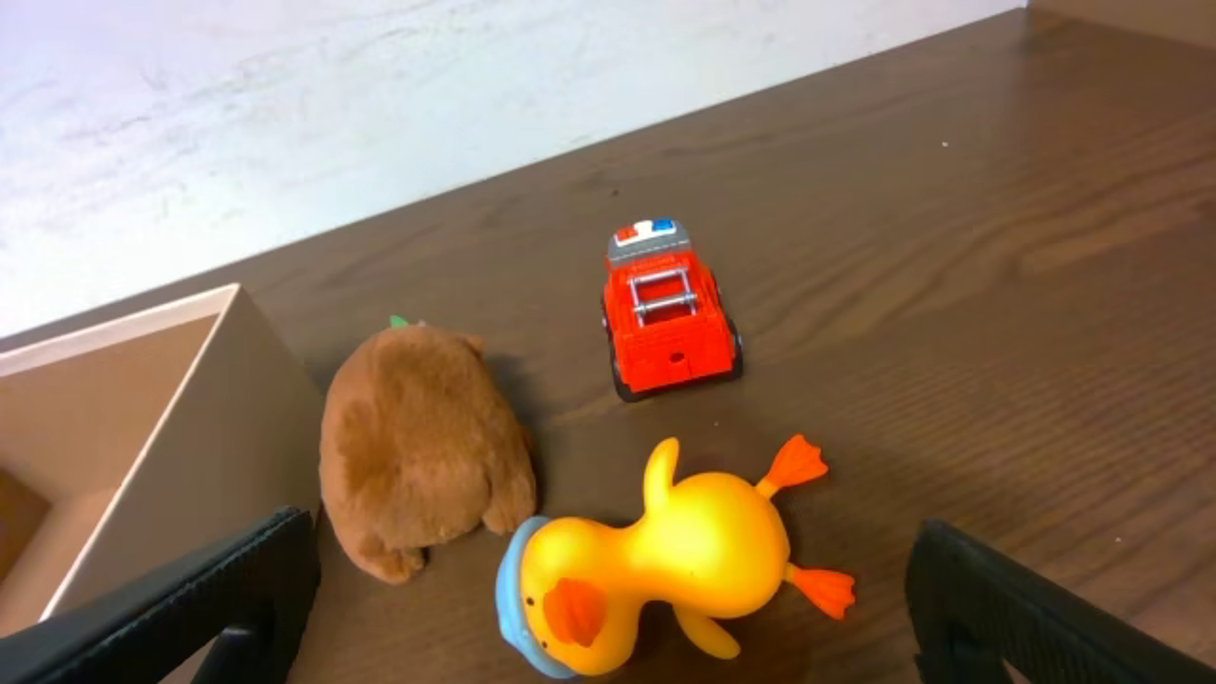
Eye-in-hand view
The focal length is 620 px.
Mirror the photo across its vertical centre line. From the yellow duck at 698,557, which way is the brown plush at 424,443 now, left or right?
Right.
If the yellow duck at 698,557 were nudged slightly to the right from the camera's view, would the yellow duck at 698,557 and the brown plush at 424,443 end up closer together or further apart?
Further apart.
